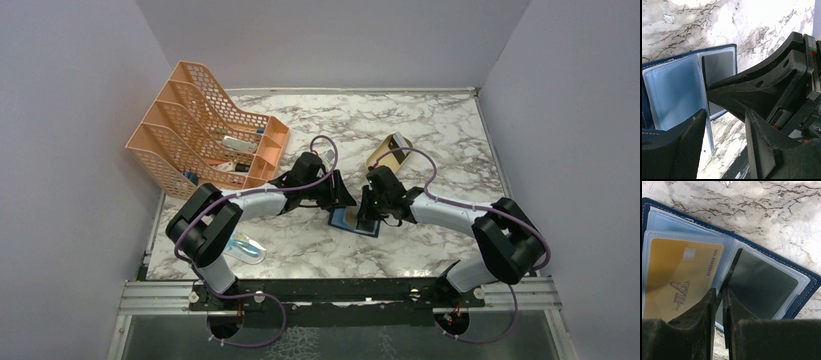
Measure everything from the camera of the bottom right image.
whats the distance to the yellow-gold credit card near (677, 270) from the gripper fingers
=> 4.6 cm
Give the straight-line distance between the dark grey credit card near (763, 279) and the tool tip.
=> 4.1 cm
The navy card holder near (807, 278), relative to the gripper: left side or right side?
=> right
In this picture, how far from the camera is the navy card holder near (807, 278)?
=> 12.5 cm
